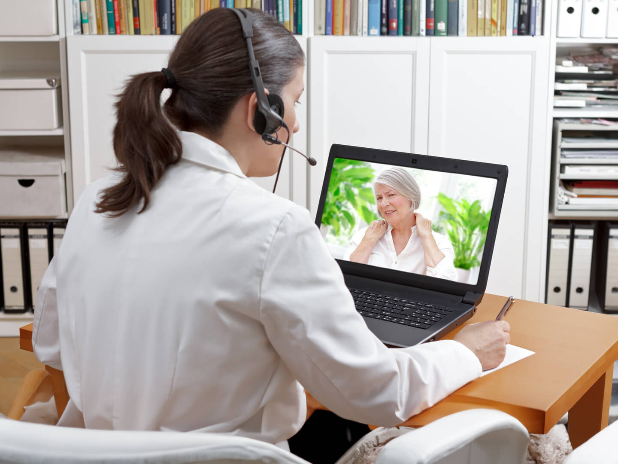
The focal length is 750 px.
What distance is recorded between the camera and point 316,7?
253cm

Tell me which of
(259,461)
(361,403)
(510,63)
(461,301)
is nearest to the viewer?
(259,461)

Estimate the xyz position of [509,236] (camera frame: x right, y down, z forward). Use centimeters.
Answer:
(69, 2, 259)

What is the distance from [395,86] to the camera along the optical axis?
8.26ft

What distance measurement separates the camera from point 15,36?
2.53m

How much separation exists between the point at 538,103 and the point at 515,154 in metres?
0.18

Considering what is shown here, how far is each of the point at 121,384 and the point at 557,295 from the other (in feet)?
6.51

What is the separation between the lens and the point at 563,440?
1.98m

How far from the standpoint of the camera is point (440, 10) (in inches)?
97.8

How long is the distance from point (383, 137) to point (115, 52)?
3.10ft

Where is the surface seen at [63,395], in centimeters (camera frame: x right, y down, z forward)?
(-44, 29, 133)

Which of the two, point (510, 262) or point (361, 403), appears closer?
point (361, 403)

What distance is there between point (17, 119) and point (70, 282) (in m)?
1.80

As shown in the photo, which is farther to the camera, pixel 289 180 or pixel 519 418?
pixel 289 180

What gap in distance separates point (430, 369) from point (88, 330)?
45 cm

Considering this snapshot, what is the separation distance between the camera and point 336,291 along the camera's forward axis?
921mm

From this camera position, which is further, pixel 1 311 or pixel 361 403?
pixel 1 311

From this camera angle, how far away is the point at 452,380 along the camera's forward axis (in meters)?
1.04

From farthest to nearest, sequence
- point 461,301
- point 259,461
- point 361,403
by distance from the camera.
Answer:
point 461,301 > point 361,403 > point 259,461

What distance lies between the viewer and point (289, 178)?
262cm

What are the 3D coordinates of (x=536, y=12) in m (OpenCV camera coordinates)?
(0.74, -0.72, 2.45)

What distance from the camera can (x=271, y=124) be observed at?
1.02 metres

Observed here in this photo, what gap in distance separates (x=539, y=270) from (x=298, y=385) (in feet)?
5.83
